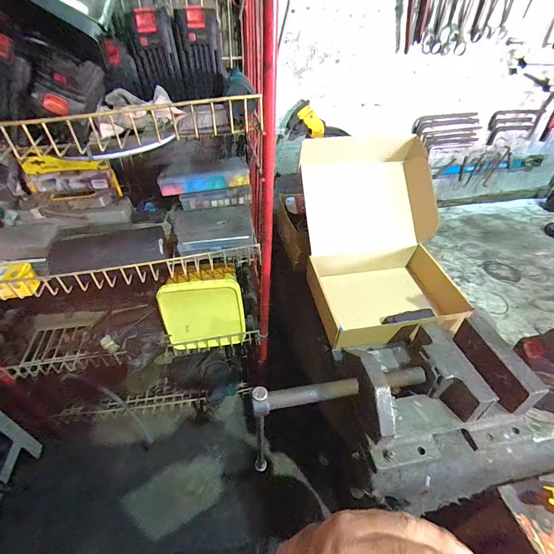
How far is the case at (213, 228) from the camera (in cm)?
67.7
